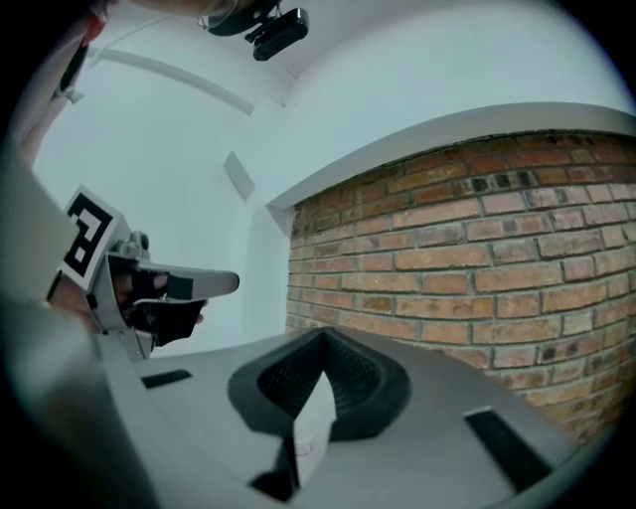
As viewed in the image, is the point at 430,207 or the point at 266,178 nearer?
the point at 430,207

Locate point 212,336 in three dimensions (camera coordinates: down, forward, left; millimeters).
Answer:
(365, 517, 484)

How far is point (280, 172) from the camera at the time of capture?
0.600 m

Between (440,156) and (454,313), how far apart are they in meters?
0.422

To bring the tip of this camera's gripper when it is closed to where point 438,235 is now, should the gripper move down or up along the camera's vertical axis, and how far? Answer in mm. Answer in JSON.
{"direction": "up", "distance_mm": 97}

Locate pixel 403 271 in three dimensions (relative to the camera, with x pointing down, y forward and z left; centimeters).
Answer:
(4.9, 36.0, -20.9)

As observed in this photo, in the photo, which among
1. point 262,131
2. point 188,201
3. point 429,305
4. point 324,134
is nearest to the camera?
point 429,305

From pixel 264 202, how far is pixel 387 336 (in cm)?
69.9

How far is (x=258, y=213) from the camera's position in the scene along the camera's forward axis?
0.627m

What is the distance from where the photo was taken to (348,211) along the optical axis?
0.518 m

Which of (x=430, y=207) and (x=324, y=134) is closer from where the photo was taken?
(x=430, y=207)

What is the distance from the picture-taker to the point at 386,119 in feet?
0.952

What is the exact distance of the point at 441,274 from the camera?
0.973ft

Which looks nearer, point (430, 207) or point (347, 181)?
point (430, 207)

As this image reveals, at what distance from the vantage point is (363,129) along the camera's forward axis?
33.5cm

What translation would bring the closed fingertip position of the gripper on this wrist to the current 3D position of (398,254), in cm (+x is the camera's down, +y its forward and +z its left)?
(-4.8, 27.0, -21.0)

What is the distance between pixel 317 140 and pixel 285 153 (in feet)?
0.705

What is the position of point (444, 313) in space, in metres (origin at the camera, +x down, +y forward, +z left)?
(0.138, 0.273, -0.277)

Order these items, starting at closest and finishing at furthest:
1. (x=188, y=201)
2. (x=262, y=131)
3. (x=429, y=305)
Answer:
1. (x=429, y=305)
2. (x=188, y=201)
3. (x=262, y=131)

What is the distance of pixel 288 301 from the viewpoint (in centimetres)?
64.4

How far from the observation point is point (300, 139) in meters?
0.546

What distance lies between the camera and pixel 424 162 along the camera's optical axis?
35.5 cm

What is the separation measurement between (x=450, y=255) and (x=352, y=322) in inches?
12.68

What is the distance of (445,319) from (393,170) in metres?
0.449

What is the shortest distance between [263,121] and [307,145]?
1.678 feet

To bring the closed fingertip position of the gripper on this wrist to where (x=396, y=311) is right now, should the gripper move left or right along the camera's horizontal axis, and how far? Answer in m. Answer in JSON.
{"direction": "right", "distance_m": 0.195}

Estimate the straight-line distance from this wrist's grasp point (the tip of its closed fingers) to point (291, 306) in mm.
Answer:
562
